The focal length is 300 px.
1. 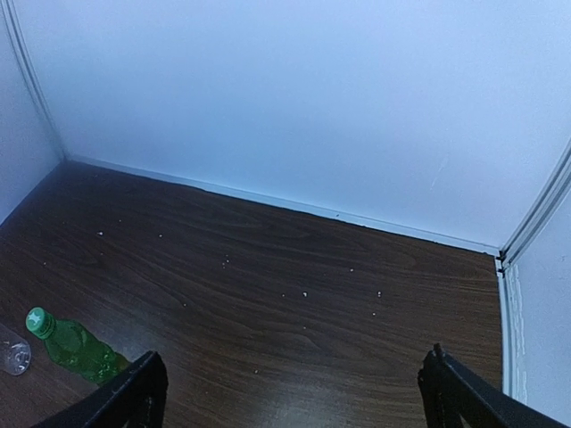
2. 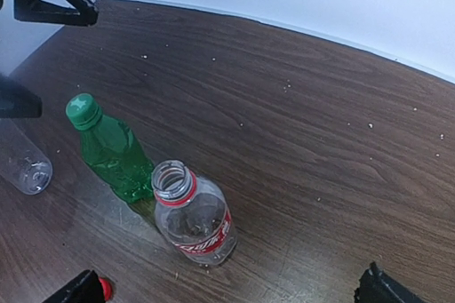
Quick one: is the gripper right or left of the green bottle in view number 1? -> right
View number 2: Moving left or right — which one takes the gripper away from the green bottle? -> right
